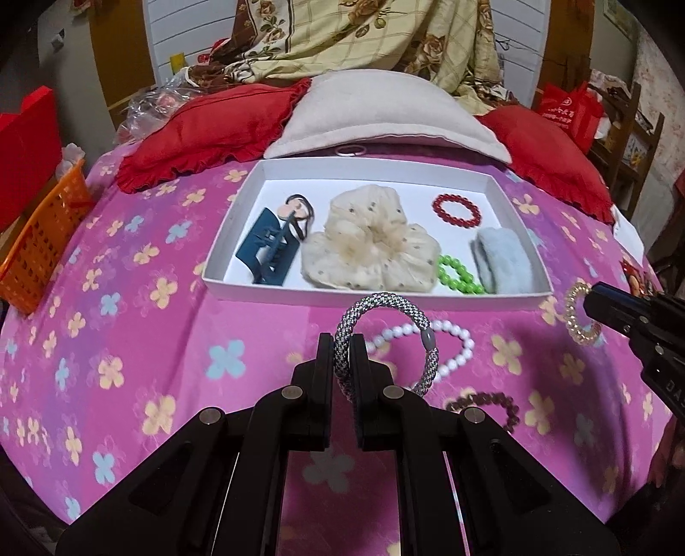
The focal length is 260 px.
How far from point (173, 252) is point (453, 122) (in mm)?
464

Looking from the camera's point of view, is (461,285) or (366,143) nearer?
(461,285)

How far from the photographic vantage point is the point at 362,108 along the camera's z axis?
0.354m

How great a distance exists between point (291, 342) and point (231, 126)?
0.391 meters

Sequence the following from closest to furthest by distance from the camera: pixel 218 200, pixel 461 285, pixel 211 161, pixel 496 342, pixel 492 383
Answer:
pixel 492 383
pixel 496 342
pixel 461 285
pixel 218 200
pixel 211 161

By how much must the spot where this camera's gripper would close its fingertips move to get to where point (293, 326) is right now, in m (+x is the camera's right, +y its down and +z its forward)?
(-0.039, 0.005, 0.092)

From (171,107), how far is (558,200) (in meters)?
1.094

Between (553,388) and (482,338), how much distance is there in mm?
97

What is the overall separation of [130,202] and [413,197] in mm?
478

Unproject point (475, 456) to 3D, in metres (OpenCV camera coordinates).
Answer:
(0.032, 0.042, 0.046)

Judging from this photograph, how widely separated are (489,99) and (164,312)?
1181 millimetres

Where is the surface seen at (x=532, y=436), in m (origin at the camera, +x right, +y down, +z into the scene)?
(0.168, 0.136, 0.152)

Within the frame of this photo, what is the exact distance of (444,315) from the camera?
0.745 feet

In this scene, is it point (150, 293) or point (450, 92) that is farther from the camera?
point (450, 92)

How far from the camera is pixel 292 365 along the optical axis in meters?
0.201

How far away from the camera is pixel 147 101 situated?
0.522 meters

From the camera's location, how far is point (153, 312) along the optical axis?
0.226 m

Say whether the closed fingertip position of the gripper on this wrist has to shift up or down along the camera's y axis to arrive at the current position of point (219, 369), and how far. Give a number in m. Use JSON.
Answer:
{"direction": "down", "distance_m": 0.040}

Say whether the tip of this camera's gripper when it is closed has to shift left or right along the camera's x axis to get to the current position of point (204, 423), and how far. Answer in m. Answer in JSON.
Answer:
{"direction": "left", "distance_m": 0.037}

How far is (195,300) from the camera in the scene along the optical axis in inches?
9.22

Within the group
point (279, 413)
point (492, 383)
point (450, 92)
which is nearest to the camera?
point (279, 413)

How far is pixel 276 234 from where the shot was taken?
0.760 feet

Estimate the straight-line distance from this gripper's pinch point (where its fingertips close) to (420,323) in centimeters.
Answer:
4.4

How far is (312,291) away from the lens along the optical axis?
0.683 ft

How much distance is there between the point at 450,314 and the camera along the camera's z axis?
0.228m

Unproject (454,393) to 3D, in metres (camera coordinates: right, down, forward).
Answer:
(0.093, 0.091, 0.184)

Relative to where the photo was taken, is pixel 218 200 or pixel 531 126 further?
pixel 531 126
